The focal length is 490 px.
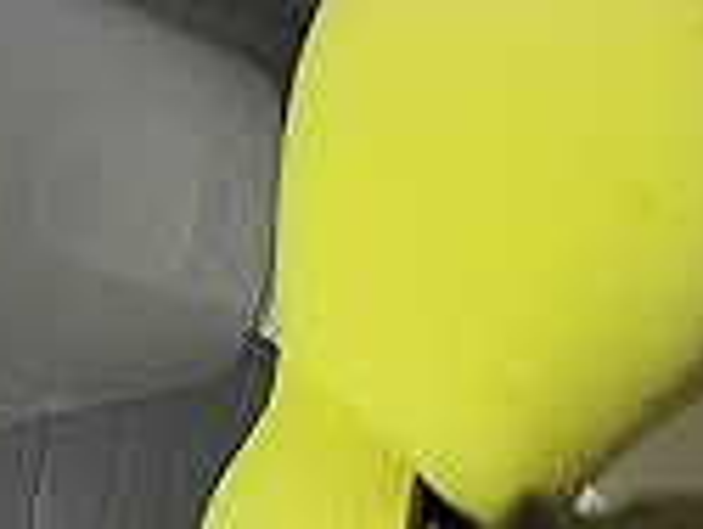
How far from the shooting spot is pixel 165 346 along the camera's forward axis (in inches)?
19.03

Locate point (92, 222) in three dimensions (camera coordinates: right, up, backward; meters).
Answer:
(-0.211, 0.035, -0.415)

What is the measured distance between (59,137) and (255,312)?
23.0 cm

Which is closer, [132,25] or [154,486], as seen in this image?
[132,25]

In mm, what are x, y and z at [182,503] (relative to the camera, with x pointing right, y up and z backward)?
(-231, -330, -687)

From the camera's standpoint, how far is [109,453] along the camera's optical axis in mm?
615

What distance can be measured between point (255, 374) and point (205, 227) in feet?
1.05

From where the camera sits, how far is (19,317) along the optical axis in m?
0.40

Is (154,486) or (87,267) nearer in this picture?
(87,267)

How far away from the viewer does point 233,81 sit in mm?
487

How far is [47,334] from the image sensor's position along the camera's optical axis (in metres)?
0.41

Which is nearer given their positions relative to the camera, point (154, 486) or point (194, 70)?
point (194, 70)

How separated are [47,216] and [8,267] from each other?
0.05 meters

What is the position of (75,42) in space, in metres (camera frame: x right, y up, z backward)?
(-0.211, 0.171, -0.390)

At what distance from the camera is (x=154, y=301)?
464mm

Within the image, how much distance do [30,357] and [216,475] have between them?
0.39 metres

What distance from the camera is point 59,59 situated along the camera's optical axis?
38.1 cm

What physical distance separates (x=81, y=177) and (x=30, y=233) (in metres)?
0.06

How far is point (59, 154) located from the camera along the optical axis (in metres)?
0.39

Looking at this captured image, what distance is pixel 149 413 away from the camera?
63.8 cm

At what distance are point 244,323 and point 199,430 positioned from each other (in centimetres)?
26.1
